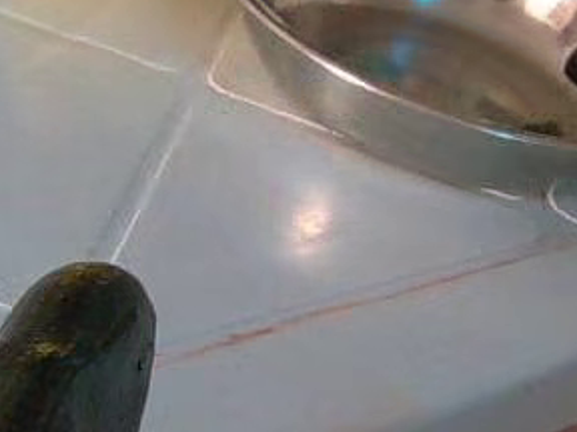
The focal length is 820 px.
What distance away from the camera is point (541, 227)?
0.218 meters

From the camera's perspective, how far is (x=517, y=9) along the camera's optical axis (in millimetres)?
326

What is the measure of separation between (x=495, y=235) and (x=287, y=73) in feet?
0.261

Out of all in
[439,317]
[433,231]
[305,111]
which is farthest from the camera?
[305,111]

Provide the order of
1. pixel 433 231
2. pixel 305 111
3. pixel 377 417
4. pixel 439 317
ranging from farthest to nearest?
pixel 305 111, pixel 433 231, pixel 439 317, pixel 377 417

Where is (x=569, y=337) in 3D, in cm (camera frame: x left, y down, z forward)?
(-6.5, 2.8, 18.4)

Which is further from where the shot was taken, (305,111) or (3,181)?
(305,111)

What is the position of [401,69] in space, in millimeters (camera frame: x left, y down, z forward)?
(-40, -52, 291)

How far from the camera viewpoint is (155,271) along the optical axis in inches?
6.80

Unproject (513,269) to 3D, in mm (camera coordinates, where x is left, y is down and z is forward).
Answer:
(-57, 13, 201)

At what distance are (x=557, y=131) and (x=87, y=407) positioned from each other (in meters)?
0.235

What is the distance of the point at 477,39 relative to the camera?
31.9 cm

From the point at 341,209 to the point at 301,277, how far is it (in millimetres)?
32

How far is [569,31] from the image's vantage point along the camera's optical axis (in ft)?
1.038

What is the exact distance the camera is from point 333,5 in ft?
1.011

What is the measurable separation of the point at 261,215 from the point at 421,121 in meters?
0.057

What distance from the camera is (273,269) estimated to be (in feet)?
0.596

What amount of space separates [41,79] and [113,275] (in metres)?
0.149

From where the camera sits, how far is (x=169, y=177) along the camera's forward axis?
203 mm

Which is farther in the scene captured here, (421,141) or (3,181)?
(421,141)

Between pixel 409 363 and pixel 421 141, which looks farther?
pixel 421 141

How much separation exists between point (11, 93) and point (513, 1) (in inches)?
7.97

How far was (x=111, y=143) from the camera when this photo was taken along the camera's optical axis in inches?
8.28
